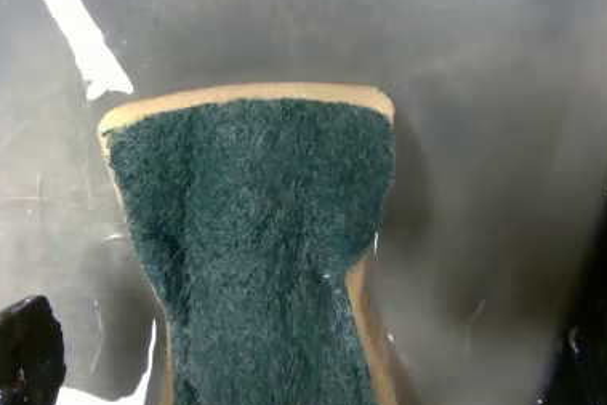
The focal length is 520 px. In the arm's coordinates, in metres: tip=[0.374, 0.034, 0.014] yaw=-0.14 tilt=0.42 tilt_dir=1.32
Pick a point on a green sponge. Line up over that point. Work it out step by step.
Green sponge: pixel (247, 252)
Going straight down, the gripper lands at: (314, 324)
Gap right in the image ≈ -0.012 m
Gap up in the image ≈ 0.015 m
Image right, in the arm's axes = (cos(yaw), sin(yaw)) = (cos(-0.14), sin(-0.14)) = (0.990, -0.140)
Image up, in the arm's axes = (-sin(yaw), cos(yaw)) = (0.140, 0.990)
Move = gap right * image right + gap up * image up = -0.012 * (0.990, -0.140) + 0.015 * (0.140, 0.990) = (-0.010, 0.017) m
Goal = tip + move = (0.374, 0.034) + (-0.010, 0.017) = (0.364, 0.051) m
Length of the move = sqrt((-0.010)^2 + 0.017^2) = 0.01972 m
Lined up to begin with (within 0.02 m)? 0.01972 < 0.02, so yes
